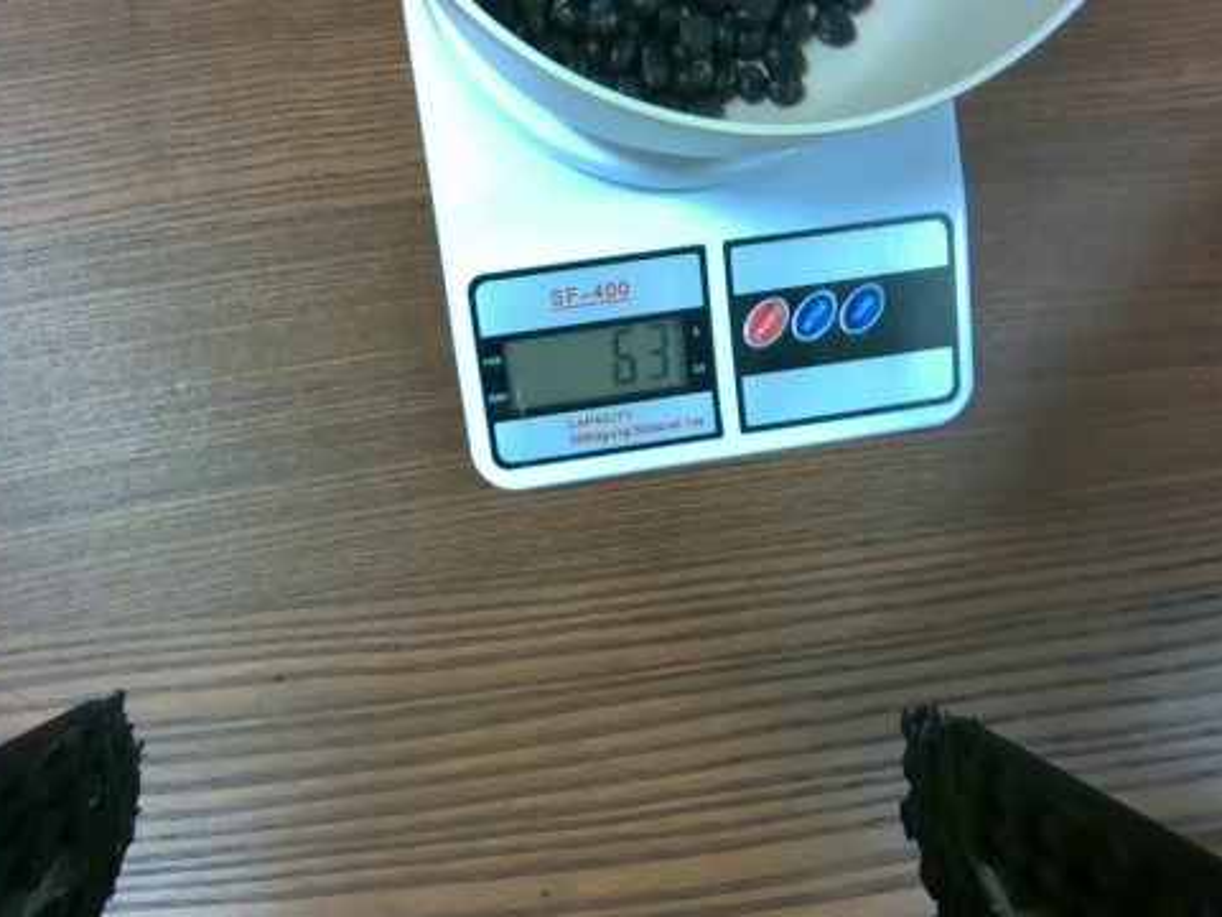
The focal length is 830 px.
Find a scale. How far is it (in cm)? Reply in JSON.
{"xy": [709, 306], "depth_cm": 23.7}
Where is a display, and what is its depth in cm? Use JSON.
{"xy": [619, 360], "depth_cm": 23.8}
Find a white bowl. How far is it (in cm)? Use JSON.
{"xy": [935, 47], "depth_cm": 18.8}
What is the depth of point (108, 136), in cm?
24.5
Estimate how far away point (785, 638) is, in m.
0.27
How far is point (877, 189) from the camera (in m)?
0.24
